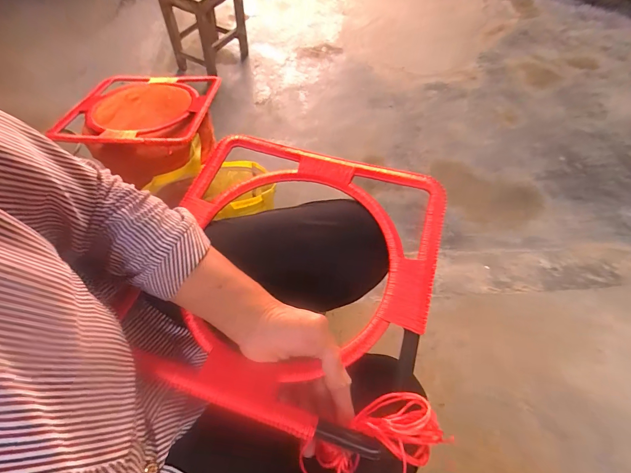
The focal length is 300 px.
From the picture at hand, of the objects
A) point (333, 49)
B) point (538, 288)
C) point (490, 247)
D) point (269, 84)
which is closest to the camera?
point (538, 288)

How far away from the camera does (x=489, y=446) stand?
0.647 m

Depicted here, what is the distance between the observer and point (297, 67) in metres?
1.520

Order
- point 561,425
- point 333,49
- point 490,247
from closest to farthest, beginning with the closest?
point 561,425 < point 490,247 < point 333,49

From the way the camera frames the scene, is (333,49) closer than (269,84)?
No

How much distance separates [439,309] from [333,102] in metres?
0.939

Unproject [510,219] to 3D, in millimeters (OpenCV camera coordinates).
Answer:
(654, -58, 1015)

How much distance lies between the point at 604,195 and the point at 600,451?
0.868 m

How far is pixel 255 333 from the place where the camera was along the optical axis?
0.306 m

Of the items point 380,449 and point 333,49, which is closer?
point 380,449

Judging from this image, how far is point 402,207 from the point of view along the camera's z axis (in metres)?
1.003

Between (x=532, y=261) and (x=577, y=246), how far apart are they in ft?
0.586

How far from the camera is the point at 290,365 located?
1.057 feet

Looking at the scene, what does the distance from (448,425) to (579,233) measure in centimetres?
79.1

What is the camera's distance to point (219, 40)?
147.7cm

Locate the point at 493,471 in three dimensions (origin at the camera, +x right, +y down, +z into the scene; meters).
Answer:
(0.365, 0.481, 0.622)

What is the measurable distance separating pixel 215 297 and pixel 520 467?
2.442 ft

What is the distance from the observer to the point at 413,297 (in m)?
0.339

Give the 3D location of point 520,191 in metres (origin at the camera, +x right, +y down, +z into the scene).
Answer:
(0.727, -0.159, 1.073)

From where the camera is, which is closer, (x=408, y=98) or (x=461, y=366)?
(x=461, y=366)

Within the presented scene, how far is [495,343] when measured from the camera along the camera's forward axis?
0.769 metres

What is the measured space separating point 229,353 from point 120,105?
30.24 inches

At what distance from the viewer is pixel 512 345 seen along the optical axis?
0.765m
